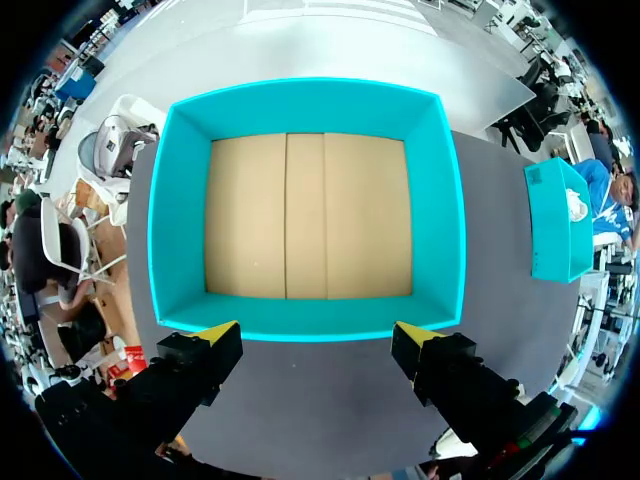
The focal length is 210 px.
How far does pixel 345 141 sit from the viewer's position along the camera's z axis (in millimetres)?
331

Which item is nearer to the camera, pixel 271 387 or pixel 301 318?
pixel 301 318

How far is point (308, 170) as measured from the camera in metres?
0.331

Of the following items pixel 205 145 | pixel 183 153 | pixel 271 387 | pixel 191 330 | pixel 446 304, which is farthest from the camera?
pixel 271 387

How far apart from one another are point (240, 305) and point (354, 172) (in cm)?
27.4

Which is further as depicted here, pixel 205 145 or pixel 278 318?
pixel 205 145

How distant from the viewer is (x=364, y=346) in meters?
0.339

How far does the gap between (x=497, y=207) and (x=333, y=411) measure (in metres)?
0.567

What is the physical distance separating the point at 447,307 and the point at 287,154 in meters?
0.333

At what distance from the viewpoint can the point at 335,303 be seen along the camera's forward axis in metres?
0.309

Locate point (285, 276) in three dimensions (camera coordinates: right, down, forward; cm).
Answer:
(-5.2, 5.0, 33.2)

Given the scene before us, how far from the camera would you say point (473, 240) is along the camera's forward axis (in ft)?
1.117

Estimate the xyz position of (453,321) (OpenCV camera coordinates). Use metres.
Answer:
(0.158, 0.090, 0.199)

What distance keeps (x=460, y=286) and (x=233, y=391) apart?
1.466 ft

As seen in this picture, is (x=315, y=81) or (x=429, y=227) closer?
(x=315, y=81)

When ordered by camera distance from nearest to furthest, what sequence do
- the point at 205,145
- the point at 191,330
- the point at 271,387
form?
the point at 191,330, the point at 205,145, the point at 271,387

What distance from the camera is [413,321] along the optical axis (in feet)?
0.709

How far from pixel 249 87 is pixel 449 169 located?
267mm

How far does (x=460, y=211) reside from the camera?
0.660ft

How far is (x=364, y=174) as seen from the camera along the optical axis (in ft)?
1.090

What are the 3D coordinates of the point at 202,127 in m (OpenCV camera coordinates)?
(-0.192, -0.195, 0.274)

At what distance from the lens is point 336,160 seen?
1.086 feet

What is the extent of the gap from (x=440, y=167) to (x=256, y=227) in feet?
0.943
